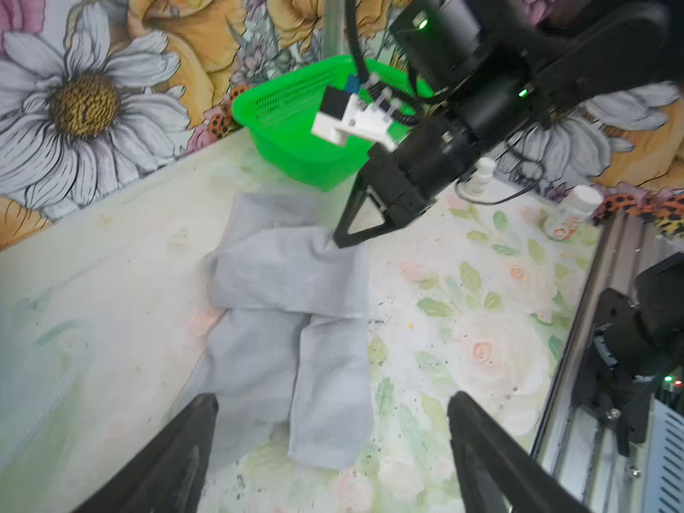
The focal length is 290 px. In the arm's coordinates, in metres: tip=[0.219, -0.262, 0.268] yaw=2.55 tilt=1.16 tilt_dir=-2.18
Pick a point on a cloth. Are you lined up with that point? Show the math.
Cloth: at (288, 285)
Where the gripper would land if lowered vertically: (318, 475)
Offset right in the image ≈ -0.042 m
Offset up in the image ≈ 0.172 m
Image right, in the arm's axes = (cos(yaw), sin(yaw)) = (cos(2.55), sin(2.55)) = (-0.830, 0.558)
Image up, in the arm's axes = (-sin(yaw), cos(yaw)) = (-0.558, -0.830)
Move = offset right * image right + offset up * image up = -0.042 * (-0.830, 0.558) + 0.172 * (-0.558, -0.830) = (-0.061, -0.166) m
New position = tip + move = (0.219, -0.262) + (-0.061, -0.166) = (0.158, -0.428) m
Distance to move = sqrt((-0.061)^2 + (-0.166)^2) = 0.177 m
Lined up (within 0.02 m)? 0.177 >= 0.02, so no
